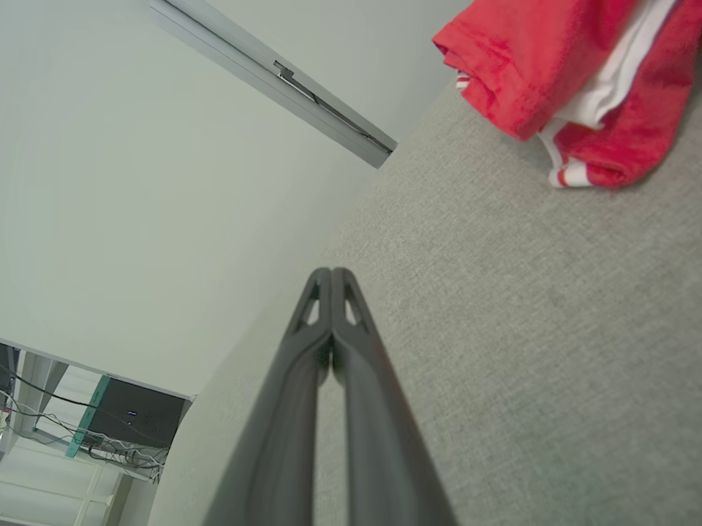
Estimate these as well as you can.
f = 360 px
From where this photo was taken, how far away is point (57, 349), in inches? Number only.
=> 37.6
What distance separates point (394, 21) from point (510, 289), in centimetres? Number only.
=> 54.2
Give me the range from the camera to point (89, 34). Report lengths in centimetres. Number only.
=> 52.6
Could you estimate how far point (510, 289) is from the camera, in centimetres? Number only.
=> 17.2
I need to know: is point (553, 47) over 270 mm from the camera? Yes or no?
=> No.
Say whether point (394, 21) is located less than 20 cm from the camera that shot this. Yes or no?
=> No.
